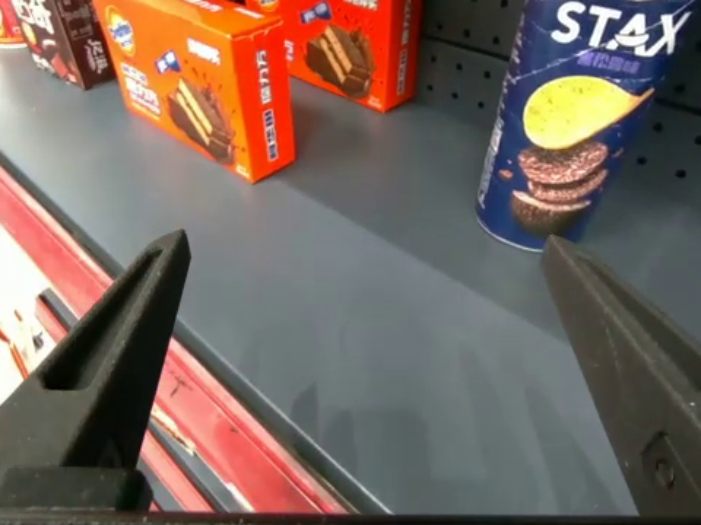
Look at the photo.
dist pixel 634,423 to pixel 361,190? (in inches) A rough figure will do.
about 11 in
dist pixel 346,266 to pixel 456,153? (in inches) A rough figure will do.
about 6 in
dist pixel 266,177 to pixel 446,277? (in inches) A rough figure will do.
about 6 in
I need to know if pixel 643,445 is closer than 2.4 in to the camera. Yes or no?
no
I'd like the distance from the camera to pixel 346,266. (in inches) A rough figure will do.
about 12 in
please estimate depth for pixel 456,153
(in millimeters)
about 390 mm
